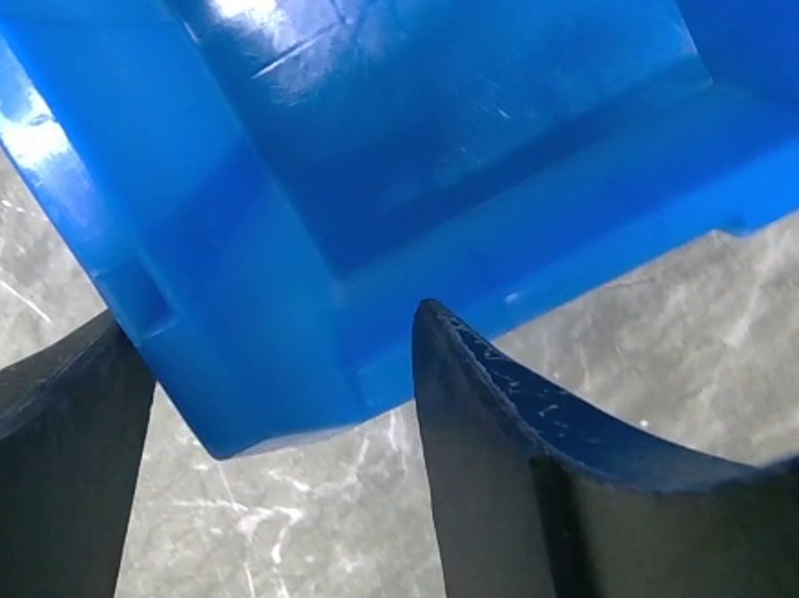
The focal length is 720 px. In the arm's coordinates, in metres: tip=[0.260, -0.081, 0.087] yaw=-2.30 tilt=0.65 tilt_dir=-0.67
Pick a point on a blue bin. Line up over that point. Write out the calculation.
Blue bin: at (323, 57)
Spot straight below the gripper: (289, 300)
Gap right in the picture ~ 0.005 m
Gap up in the picture ~ 0.051 m
Picture right, in the arm's axes = (cos(yaw), sin(yaw)) = (cos(-2.30), sin(-2.30)) = (-0.666, -0.746)
Picture up, in the arm's axes = (-sin(yaw), cos(yaw)) = (0.746, -0.666)
Move = gap right * picture right + gap up * picture up = 0.005 * (-0.666, -0.746) + 0.051 * (0.746, -0.666) = (0.035, -0.038) m
Target = tip + move = (0.260, -0.081) + (0.035, -0.038) = (0.295, -0.119) m
Distance to move = sqrt(0.035**2 + (-0.038)**2) = 0.052 m
Lined up before the move (within 0.02 m)? 0.052 >= 0.02, so no
